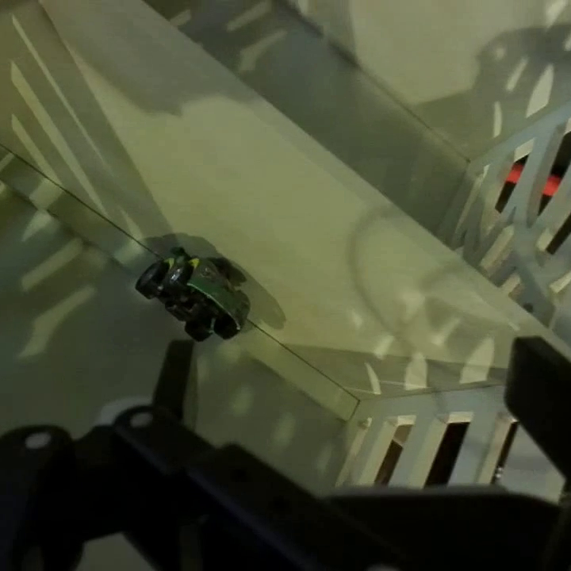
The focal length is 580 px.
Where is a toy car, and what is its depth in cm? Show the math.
Location: (212, 293)
Edge pixels: (161, 259), (243, 328)
Span in pixels = √((243 - 161)² + (328 - 259)²) = 107 px
Real span ≈ 7.7 cm
Depth = focal length × real span / span in pixels = 580 × 7.7 / 107 = 41.7 cm
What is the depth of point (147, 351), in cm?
47.0
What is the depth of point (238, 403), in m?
0.49
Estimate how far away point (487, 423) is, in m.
0.36
